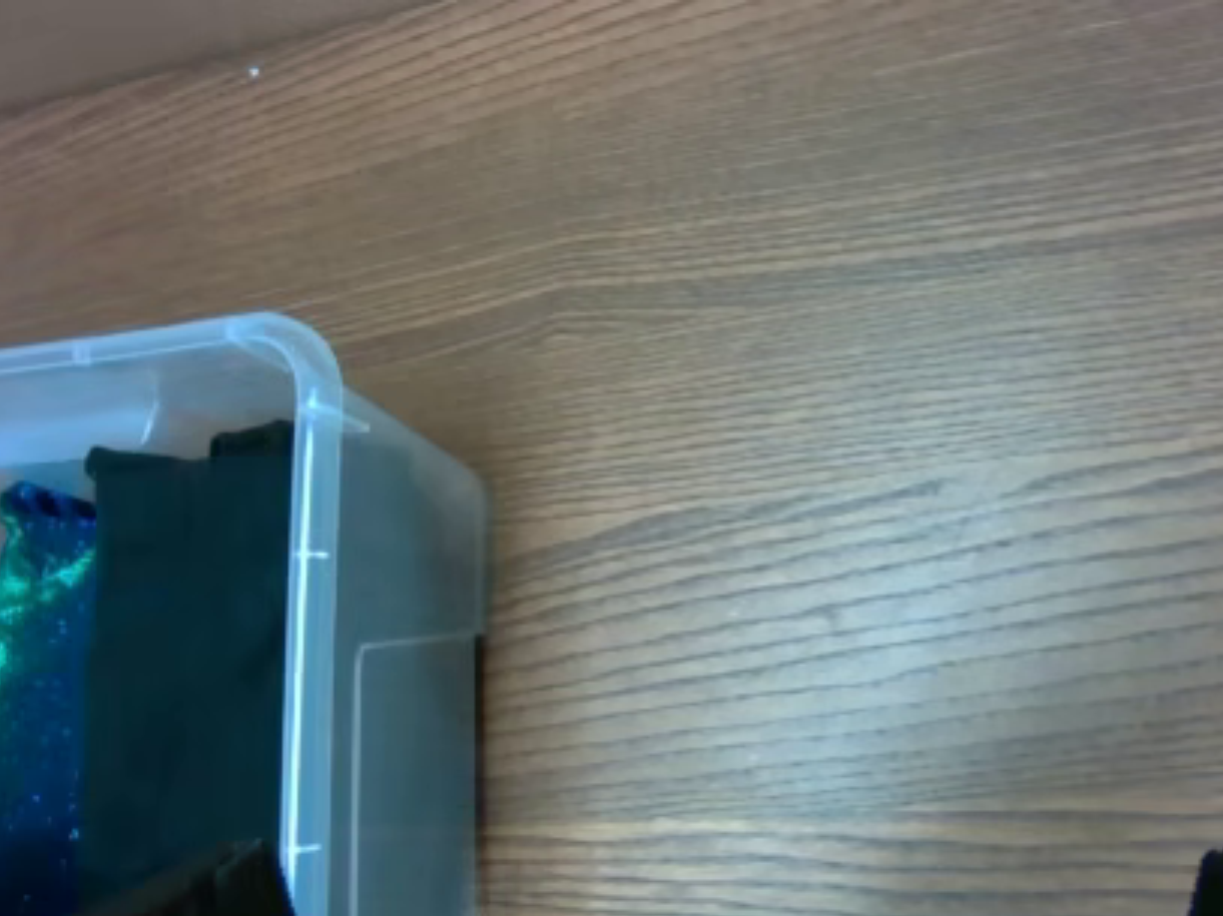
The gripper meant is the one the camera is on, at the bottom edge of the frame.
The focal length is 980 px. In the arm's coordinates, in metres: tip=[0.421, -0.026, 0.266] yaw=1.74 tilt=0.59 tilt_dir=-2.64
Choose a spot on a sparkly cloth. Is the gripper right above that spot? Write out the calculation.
Sparkly cloth: at (7, 875)
Going straight down, the gripper lands at: (898, 722)
Gap right in the image ≈ -0.354 m
Gap up in the image ≈ -0.067 m
Image right, in the arm's axes = (cos(yaw), sin(yaw)) = (cos(1.74), sin(1.74)) = (-0.168, 0.986)
Image up, in the arm's axes = (-sin(yaw), cos(yaw)) = (-0.986, -0.168)
Move = gap right × image right + gap up × image up = -0.354 × (-0.168, 0.986) + (-0.067) × (-0.986, -0.168) = (0.126, -0.338) m
New position = tip + move = (0.421, -0.026) + (0.126, -0.338) = (0.547, -0.364) m
Length of the move = √(0.126² + (-0.338)²) = 0.361 m
Lined up (within 0.02 m)? 0.361 ≥ 0.02, so no
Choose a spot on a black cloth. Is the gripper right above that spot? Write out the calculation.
Black cloth: at (193, 515)
Going straight down, the gripper lands at: (898, 722)
Gap right in the image ≈ -0.242 m
Gap up in the image ≈ 0.072 m
Image right, in the arm's axes = (cos(yaw), sin(yaw)) = (cos(1.74), sin(1.74)) = (-0.168, 0.986)
Image up, in the arm's axes = (-sin(yaw), cos(yaw)) = (-0.986, -0.168)
Move = gap right × image right + gap up × image up = -0.242 × (-0.168, 0.986) + 0.072 × (-0.986, -0.168) = (-0.030, -0.251) m
New position = tip + move = (0.421, -0.026) + (-0.030, -0.251) = (0.391, -0.277) m
Length of the move = √((-0.030)² + (-0.251)²) = 0.253 m
Lined up (within 0.02 m)? 0.253 ≥ 0.02, so no
